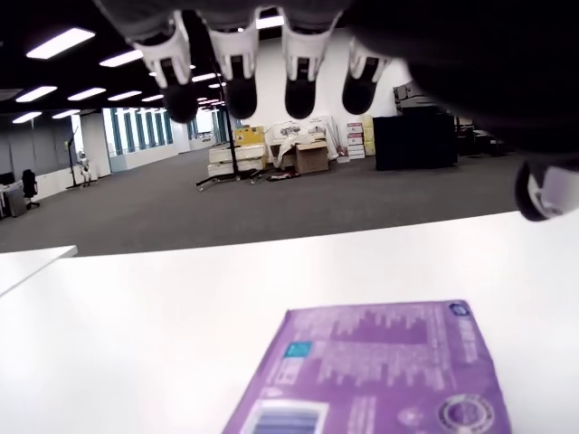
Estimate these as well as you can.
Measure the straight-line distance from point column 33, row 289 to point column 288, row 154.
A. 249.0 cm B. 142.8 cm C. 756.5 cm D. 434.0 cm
D
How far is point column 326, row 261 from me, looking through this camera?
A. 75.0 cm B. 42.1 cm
B
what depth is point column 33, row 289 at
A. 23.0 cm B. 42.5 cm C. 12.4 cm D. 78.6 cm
B
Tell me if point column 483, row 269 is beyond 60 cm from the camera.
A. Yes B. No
B
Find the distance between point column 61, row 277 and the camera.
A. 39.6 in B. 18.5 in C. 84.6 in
B
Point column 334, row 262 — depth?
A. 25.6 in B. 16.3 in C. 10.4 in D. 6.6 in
B
